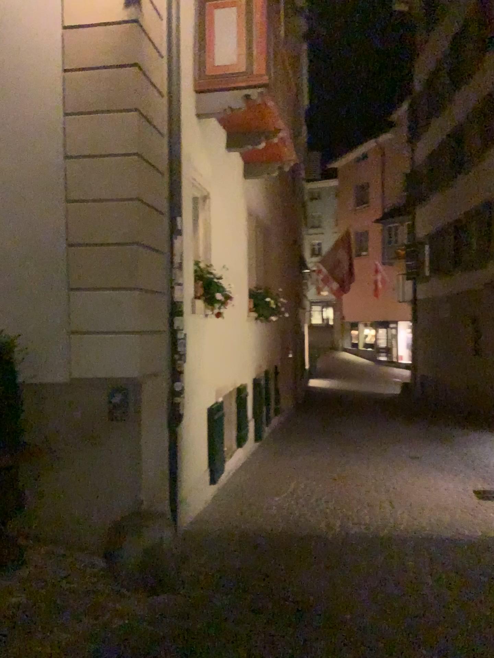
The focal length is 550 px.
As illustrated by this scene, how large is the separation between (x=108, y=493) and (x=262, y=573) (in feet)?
4.04

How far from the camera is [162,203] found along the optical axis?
4.30 m

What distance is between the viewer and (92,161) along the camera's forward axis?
393 centimetres

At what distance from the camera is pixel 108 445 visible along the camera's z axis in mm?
3908

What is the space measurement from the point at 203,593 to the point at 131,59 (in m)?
3.73

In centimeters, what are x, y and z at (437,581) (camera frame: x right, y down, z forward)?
(131, 178, 377)

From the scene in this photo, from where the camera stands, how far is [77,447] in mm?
3926

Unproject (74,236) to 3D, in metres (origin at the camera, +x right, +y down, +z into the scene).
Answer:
(-1.23, -0.61, 3.95)

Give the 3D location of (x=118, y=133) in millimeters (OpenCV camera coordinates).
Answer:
(-923, -1363, 3980)

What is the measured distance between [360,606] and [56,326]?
9.09ft

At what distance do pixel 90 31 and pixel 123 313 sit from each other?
6.68ft

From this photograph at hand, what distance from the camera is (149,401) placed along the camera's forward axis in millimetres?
4113

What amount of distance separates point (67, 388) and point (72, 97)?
209cm

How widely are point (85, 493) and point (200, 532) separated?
4.07ft

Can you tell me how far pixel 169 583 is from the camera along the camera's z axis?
12.3 ft

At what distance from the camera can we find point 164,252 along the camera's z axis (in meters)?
4.31

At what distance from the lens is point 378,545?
4422 mm

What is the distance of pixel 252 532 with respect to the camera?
471cm
